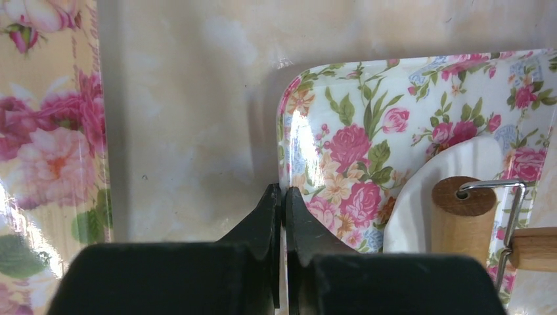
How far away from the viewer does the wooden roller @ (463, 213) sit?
~0.155m

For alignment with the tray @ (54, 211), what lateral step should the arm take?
0.093m to the left

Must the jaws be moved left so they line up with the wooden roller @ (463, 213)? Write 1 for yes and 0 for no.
0

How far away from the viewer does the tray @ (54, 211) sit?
~0.114m

